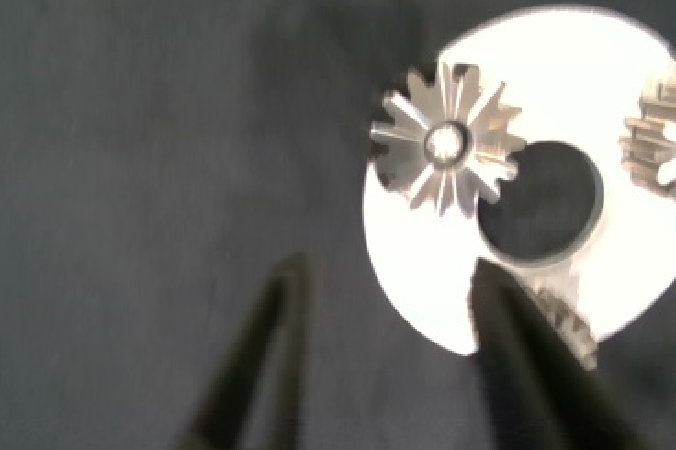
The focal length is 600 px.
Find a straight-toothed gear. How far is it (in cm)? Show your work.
Pixel: (450, 144)
Edges: (371, 129), (520, 148)
Size in the image = √((520 − 371)² + (148 − 129)²) = 150 px
Real size ≈ 4.9 cm
Depth = focal length × real size ÷ size in the image = 600 × 4.9 ÷ 150 = 19.6 cm
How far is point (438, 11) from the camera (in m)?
0.207
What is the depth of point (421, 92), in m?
0.180
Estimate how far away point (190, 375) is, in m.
0.258
